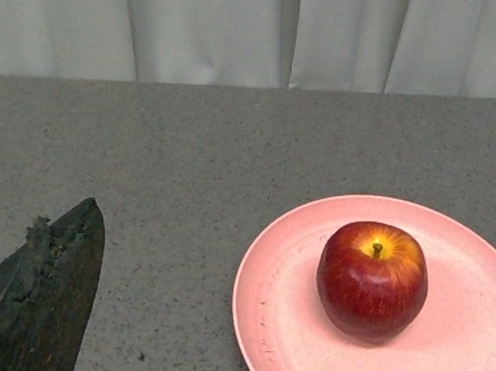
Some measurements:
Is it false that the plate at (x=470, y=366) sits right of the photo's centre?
No.

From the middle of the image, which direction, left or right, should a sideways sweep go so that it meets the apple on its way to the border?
Right.

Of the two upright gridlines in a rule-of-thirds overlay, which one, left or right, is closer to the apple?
Right.

